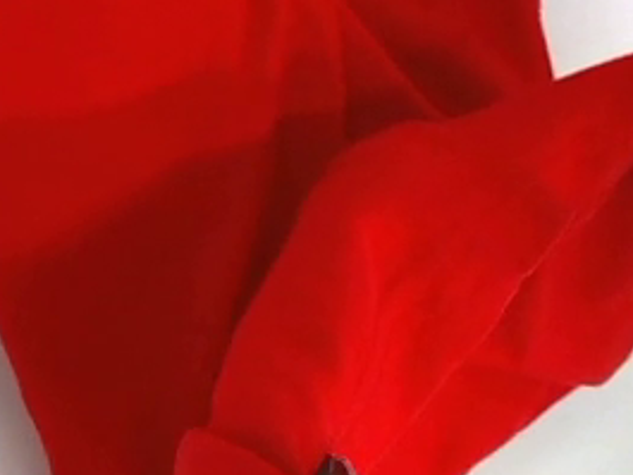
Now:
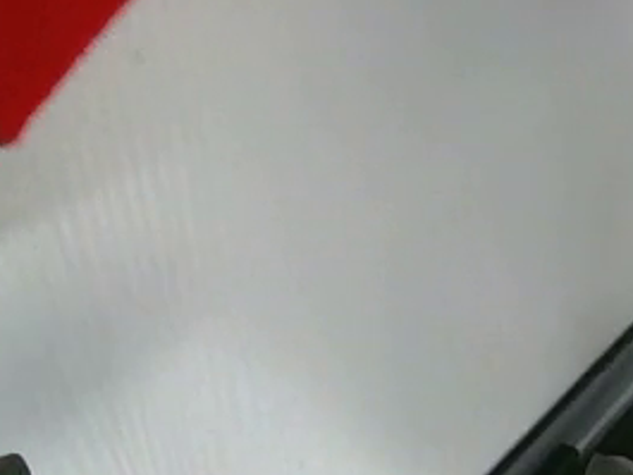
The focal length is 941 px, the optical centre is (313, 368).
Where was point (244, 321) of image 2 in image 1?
out of view
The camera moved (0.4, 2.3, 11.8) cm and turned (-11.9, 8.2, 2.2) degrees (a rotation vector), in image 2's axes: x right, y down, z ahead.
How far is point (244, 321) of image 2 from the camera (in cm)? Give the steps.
Same point in image 1: out of view, so can't triangulate
Depth ≈ 22.6 cm
